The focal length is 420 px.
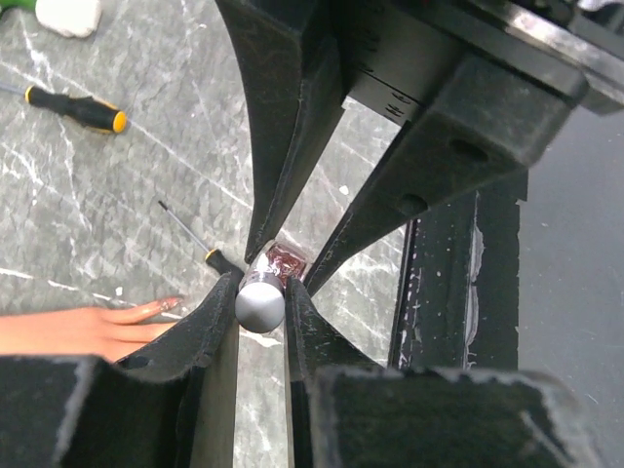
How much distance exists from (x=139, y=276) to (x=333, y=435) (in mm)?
376

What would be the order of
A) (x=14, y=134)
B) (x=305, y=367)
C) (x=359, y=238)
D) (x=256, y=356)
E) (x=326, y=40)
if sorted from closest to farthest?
(x=305, y=367), (x=326, y=40), (x=359, y=238), (x=256, y=356), (x=14, y=134)

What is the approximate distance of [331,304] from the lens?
1.327 ft

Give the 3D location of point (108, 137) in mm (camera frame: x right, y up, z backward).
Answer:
(-210, 99, -419)

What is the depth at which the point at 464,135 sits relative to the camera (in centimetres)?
7.8

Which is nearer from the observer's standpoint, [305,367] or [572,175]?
[305,367]

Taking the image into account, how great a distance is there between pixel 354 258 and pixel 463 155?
1.122 ft

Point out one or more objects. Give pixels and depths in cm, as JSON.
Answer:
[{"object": "yellow-black screwdriver", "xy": [72, 104], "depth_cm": 39.7}]

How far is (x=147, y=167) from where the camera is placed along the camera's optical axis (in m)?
0.42

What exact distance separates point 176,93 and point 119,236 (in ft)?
0.57

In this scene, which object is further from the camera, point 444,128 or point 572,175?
point 572,175

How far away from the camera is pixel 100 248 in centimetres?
37.8

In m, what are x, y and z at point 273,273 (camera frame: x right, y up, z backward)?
(-0.014, -0.014, -0.151)

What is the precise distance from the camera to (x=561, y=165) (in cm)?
52.1

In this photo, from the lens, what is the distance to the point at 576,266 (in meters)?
0.47

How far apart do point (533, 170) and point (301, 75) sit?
493mm

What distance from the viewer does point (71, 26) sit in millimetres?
433

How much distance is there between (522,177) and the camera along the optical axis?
0.50 m
